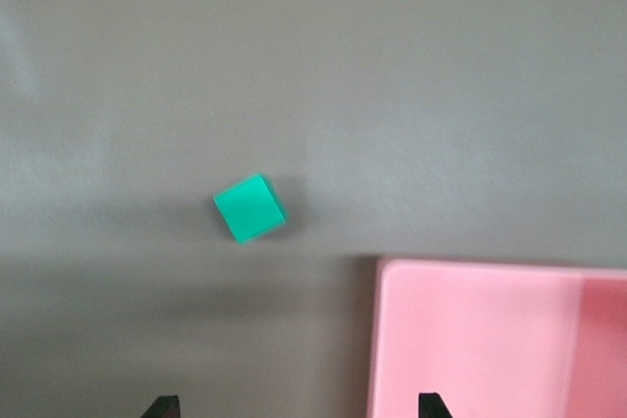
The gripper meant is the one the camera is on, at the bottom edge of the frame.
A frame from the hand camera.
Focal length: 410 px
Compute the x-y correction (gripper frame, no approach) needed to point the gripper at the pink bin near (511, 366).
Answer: 21.4 cm right and 9.5 cm down.
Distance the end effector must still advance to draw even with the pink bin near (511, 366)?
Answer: 26.1 cm.
